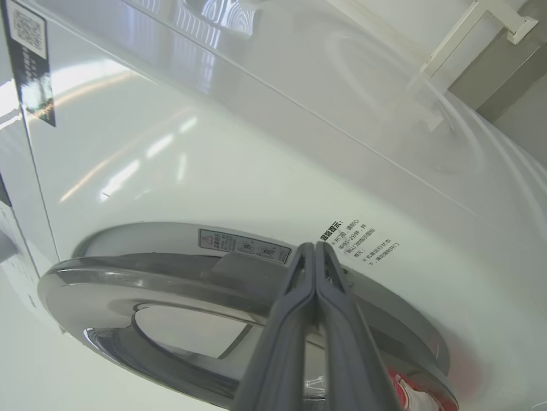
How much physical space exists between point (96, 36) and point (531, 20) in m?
0.971

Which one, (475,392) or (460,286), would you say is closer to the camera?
(460,286)

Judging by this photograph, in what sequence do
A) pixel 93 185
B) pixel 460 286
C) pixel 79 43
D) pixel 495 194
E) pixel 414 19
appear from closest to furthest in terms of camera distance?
1. pixel 79 43
2. pixel 460 286
3. pixel 93 185
4. pixel 495 194
5. pixel 414 19

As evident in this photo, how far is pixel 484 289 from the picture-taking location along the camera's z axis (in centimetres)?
16.6

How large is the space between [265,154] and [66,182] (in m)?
0.156

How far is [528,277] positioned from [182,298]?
241 millimetres

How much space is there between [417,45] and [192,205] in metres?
0.836

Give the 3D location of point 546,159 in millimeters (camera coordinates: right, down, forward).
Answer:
(572, -97, 514)

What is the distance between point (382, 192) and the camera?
0.160 meters

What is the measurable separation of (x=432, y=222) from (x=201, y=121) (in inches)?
5.79

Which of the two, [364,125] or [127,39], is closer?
[127,39]

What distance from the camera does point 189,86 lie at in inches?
5.66

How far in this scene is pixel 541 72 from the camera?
60.2 cm

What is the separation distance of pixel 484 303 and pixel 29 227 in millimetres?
385

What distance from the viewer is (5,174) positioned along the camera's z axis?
229mm

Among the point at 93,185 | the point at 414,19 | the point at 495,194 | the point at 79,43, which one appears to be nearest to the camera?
the point at 79,43

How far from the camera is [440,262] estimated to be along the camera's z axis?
16.2 cm

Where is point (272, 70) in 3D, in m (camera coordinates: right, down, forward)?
(-0.001, -0.093, 0.193)

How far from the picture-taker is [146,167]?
0.585 ft

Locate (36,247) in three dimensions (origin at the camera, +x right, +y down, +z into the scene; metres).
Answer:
(-0.239, 0.042, 0.301)

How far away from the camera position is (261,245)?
191 millimetres

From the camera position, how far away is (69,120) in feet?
0.566

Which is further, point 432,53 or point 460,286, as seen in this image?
point 432,53
